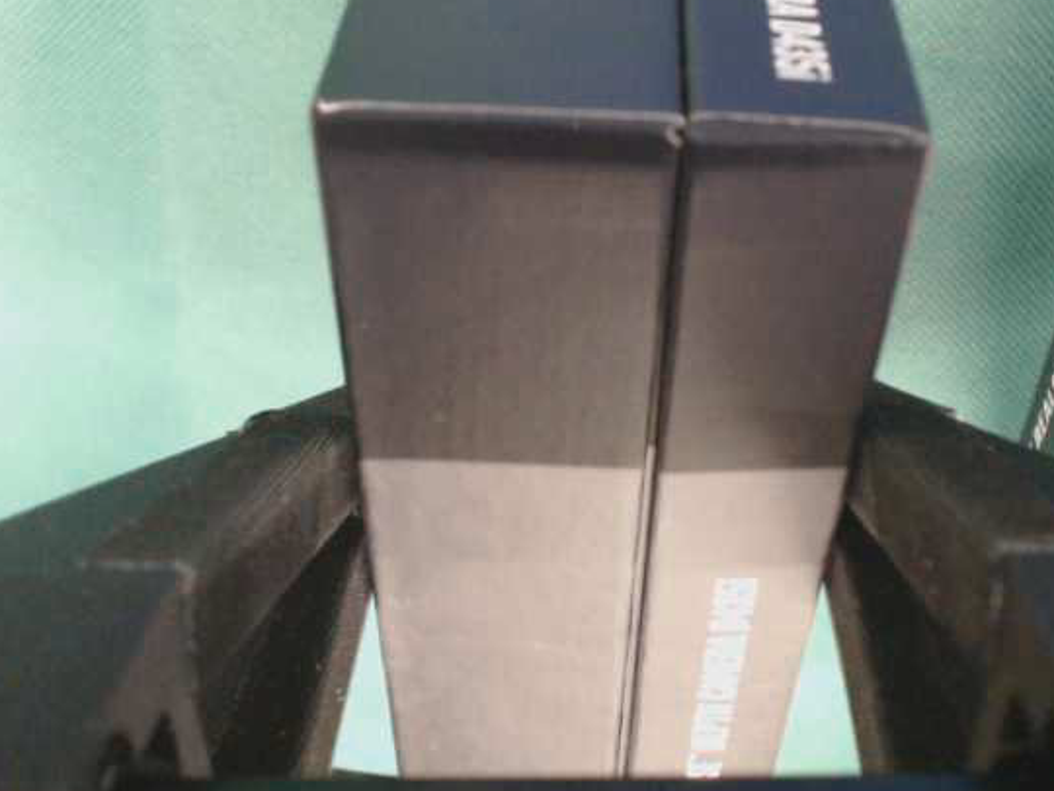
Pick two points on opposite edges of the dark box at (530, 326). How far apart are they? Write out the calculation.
Actual span ≈ 2.8 cm
Edges: (342, 326), (660, 326)
Span in the image = 660 - 342 = 318 px
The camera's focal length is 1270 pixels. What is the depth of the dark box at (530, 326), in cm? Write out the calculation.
Distance = focal length * actual span / span in the image = 1270 * 2.8 / 318 = 11.2 cm
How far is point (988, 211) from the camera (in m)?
0.23
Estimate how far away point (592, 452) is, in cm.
12.0
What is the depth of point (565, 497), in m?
0.12
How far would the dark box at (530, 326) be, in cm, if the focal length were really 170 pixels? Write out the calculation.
Distance = focal length * actual span / span in the image = 170 * 2.8 / 318 = 1.5 cm
